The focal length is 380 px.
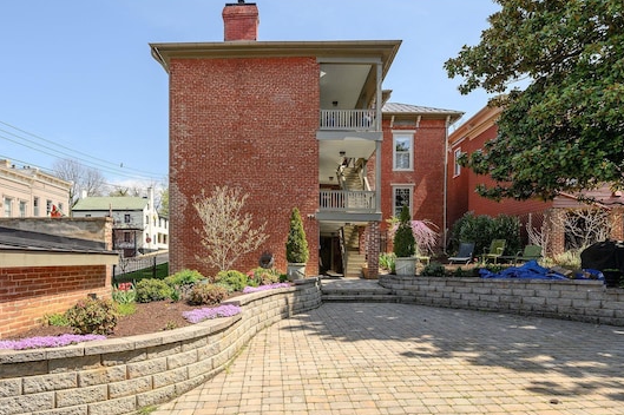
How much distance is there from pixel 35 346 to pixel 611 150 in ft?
33.9

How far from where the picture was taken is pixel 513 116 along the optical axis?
33.0ft

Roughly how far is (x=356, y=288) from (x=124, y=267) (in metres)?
12.9

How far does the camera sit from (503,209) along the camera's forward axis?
20.2 metres

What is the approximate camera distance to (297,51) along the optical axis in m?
14.3

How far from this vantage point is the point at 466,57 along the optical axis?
34.7 feet

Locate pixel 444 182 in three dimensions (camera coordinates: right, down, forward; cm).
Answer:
(784, -153, 2275)

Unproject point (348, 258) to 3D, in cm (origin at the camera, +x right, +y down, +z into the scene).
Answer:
(151, 212, 1584)

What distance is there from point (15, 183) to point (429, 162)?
99.4 ft

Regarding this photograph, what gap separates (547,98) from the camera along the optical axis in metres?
8.70

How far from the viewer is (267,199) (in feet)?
47.1

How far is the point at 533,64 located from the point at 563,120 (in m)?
2.04

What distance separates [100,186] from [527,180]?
6494cm

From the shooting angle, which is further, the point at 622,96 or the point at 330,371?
the point at 622,96

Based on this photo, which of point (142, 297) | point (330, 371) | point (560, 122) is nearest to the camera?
point (330, 371)

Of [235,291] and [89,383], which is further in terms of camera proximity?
[235,291]

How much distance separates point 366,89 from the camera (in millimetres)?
17171

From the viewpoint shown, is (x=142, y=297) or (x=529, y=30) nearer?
(x=142, y=297)

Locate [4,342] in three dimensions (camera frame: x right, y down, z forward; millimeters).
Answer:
(-3227, 1412, 3863)

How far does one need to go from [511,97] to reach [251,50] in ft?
29.7

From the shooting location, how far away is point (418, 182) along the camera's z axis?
75.0ft

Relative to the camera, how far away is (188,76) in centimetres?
1439

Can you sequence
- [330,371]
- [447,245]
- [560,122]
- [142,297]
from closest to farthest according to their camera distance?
1. [330,371]
2. [142,297]
3. [560,122]
4. [447,245]
